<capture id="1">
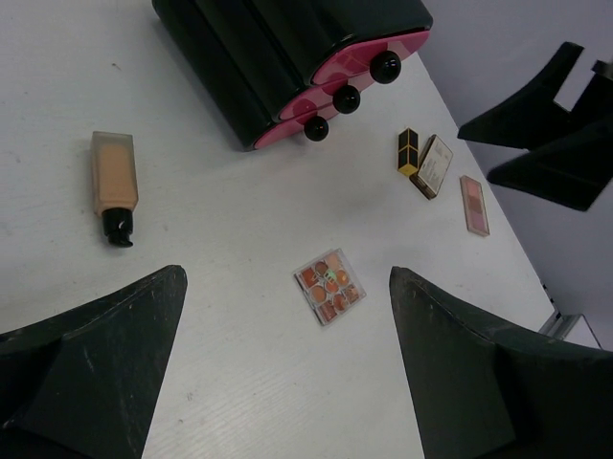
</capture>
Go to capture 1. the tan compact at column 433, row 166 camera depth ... 0.611 meters.
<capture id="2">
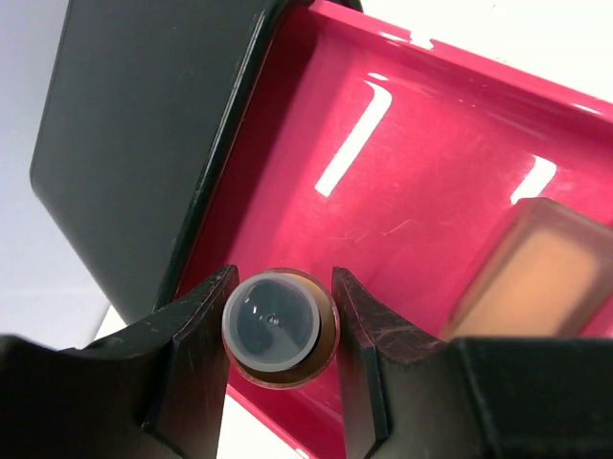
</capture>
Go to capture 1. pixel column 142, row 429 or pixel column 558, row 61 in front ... Pixel column 142, row 429.
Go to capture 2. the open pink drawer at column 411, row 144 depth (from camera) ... 0.163 meters.
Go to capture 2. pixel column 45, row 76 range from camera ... 0.322 meters.
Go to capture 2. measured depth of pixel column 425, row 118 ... 0.159 meters.
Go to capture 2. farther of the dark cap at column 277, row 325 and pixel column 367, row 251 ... Pixel column 367, row 251.
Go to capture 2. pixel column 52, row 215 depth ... 0.250 meters.
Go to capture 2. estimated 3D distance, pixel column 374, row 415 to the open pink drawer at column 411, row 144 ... 0.127 meters.
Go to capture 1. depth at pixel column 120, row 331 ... 0.098 meters.
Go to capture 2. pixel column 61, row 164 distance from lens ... 0.236 meters.
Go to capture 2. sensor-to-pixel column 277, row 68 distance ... 0.154 meters.
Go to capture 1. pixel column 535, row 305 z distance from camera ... 0.657 meters.
